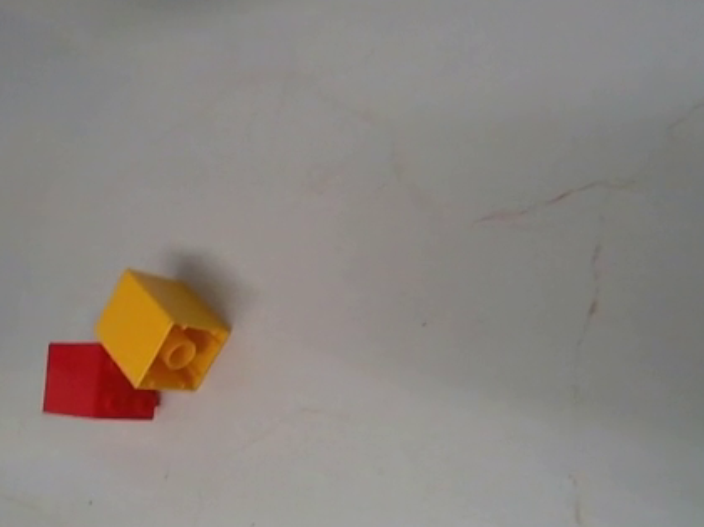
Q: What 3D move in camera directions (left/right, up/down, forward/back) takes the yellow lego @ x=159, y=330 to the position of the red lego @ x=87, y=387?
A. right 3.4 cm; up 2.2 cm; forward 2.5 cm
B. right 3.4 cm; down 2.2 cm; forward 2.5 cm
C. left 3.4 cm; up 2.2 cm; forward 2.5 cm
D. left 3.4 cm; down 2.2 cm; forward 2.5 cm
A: D
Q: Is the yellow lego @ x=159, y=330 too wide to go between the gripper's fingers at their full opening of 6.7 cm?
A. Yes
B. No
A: B
